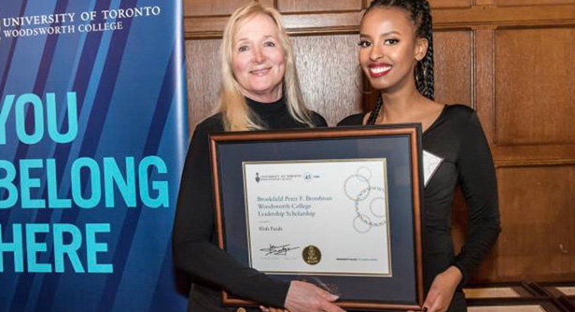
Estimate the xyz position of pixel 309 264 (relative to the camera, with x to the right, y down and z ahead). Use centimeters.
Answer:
(5, 22, 132)

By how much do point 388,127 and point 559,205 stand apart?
244 centimetres

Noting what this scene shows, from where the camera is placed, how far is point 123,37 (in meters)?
2.53

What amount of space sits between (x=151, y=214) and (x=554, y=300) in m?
1.82

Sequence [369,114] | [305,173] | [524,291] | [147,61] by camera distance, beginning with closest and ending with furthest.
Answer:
[305,173] → [369,114] → [147,61] → [524,291]

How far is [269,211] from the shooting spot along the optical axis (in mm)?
1325

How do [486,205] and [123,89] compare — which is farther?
[123,89]

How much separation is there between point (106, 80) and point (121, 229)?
1.96 ft

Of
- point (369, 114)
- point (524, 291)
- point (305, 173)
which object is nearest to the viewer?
point (305, 173)

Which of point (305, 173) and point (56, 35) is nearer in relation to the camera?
point (305, 173)

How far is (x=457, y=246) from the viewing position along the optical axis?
3243 millimetres

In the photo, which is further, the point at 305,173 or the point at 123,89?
the point at 123,89

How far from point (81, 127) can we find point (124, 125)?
0.59ft

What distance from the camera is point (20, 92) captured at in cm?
259

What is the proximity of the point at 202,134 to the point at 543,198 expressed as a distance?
246 cm

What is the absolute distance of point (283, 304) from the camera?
1.30 m

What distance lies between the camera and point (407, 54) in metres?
1.45

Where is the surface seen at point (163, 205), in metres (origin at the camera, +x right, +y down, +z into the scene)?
(-0.49, 0.20, 2.55)

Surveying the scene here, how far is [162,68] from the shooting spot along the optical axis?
2517 mm

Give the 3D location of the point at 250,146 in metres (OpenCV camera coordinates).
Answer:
(-0.08, -0.02, 1.31)

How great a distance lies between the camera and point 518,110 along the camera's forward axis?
329 cm

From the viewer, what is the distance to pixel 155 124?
2.53 m

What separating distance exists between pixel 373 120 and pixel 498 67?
75.6 inches
